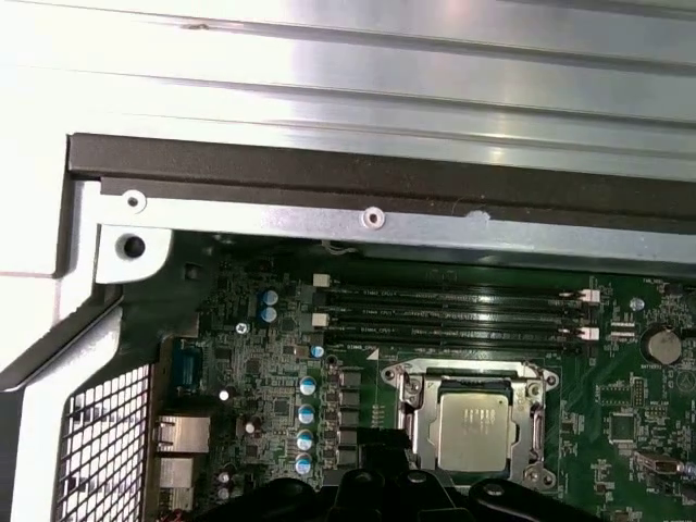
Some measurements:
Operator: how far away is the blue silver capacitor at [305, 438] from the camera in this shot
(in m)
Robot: 0.225 m
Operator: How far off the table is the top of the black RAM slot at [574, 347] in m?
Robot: 0.040 m
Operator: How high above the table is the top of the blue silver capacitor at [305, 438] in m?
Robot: 0.037 m
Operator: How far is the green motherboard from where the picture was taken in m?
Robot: 0.234 m
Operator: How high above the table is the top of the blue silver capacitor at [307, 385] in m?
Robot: 0.037 m
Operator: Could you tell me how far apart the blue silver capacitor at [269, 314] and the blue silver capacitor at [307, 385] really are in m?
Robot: 0.042 m
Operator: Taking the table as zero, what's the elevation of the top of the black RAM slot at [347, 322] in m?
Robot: 0.037 m
